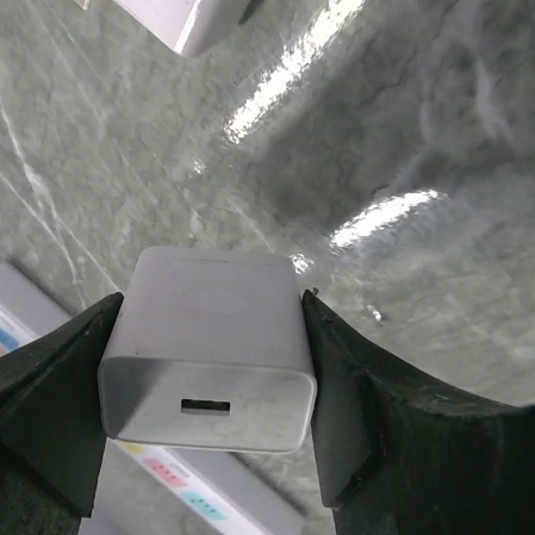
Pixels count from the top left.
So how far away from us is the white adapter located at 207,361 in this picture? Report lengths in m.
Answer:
0.109 metres.
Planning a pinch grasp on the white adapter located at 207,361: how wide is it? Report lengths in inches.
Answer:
1.9 inches.
